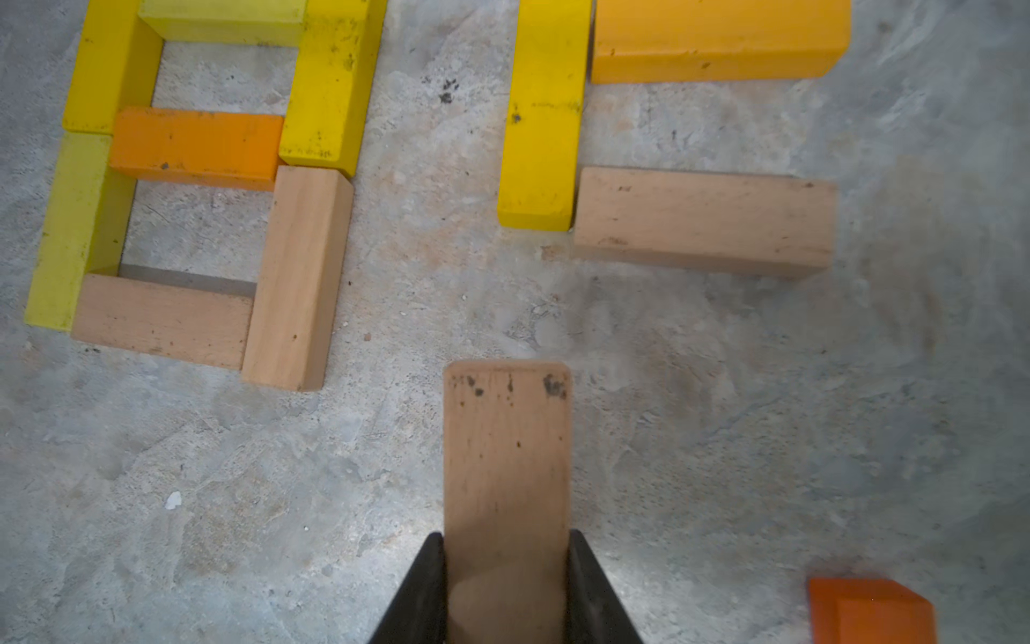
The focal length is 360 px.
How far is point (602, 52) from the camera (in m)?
0.144
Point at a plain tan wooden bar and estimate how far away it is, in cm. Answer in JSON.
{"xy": [749, 224], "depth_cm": 13.2}
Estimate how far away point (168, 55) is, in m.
0.190
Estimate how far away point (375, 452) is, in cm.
16.0
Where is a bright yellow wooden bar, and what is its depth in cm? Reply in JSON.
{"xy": [549, 72], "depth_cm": 14.6}
